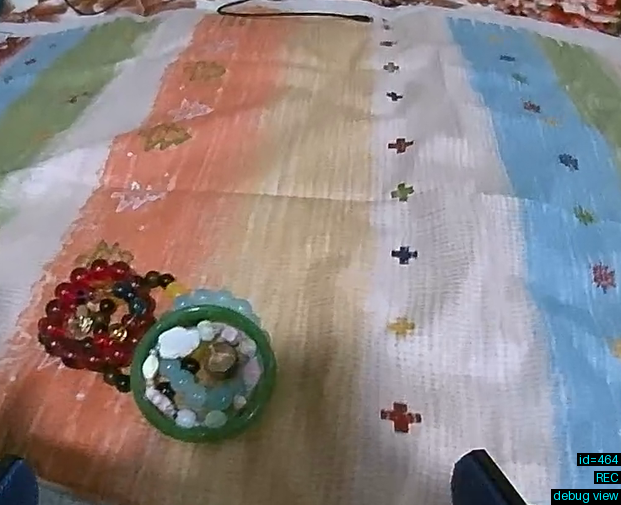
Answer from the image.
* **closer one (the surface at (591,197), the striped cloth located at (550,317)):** The striped cloth located at (550,317)
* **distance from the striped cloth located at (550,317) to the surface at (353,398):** 130 millimeters
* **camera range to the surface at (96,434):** 230 millimeters
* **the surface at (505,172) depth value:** 368 millimeters
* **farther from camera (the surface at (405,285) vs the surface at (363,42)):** The surface at (363,42)
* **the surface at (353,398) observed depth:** 246 millimeters
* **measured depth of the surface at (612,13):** 687 millimeters
